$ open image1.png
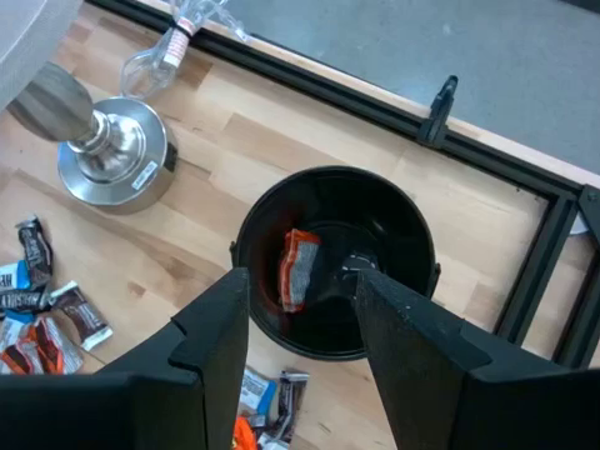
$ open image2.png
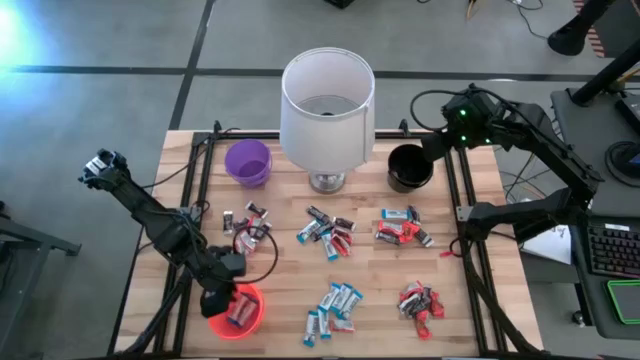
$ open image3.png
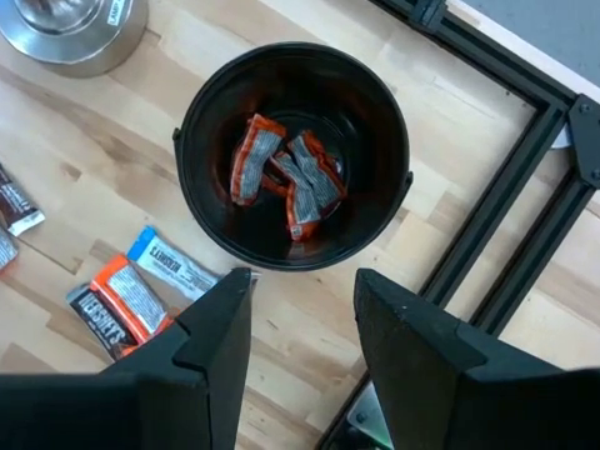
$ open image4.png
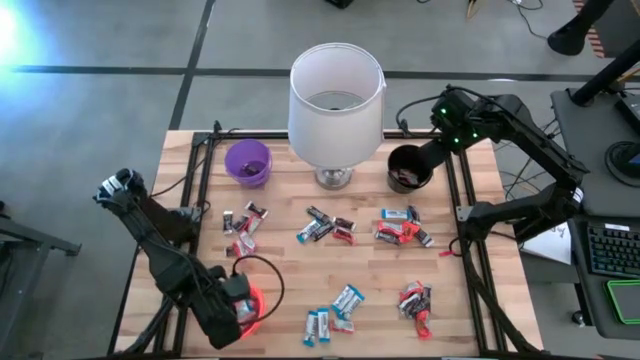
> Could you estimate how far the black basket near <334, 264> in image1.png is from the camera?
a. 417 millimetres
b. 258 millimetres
a
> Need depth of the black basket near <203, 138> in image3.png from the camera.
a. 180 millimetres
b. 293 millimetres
b
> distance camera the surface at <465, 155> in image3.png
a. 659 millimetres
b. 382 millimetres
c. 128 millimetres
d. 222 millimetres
b
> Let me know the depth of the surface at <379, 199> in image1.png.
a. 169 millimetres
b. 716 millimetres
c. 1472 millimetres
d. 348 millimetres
d
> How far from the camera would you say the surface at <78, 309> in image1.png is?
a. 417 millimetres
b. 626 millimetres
a
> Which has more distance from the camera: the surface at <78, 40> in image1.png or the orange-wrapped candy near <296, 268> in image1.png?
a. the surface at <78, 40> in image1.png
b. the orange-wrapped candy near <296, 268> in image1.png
a
